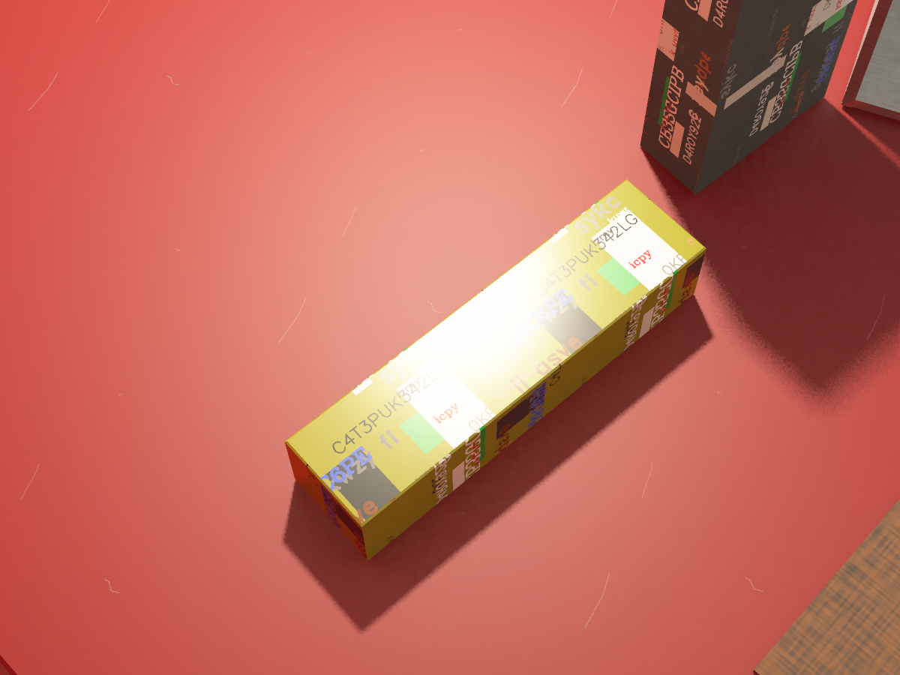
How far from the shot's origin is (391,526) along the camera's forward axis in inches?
22.37

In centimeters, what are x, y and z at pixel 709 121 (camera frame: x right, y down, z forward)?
(11.2, -9.3, 61.4)

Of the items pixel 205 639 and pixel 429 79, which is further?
pixel 429 79

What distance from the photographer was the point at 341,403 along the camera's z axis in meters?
0.569

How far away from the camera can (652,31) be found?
2.326ft

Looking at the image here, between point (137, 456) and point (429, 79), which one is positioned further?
point (429, 79)

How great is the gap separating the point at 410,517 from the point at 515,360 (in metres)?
0.077

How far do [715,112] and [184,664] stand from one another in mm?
316

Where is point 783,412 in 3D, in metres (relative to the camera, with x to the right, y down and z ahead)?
(0.142, 0.032, 0.607)

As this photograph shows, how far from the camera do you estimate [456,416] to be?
56.5 cm

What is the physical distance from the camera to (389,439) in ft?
1.841

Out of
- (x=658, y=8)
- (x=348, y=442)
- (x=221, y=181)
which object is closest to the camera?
(x=348, y=442)

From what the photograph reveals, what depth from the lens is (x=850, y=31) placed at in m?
0.707

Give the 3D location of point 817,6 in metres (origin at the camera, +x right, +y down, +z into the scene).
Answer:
(0.155, -0.140, 0.601)

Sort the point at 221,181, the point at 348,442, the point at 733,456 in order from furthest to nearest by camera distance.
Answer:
the point at 221,181
the point at 733,456
the point at 348,442

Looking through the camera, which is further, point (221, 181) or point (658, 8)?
point (658, 8)

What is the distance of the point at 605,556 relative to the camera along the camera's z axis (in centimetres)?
57.7

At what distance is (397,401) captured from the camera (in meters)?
0.569

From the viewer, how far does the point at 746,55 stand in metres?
0.587

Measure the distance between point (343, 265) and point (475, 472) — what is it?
0.119m

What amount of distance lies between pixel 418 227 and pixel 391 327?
0.054 m

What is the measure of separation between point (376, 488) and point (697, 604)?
0.137 m

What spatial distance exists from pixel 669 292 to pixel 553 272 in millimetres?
52
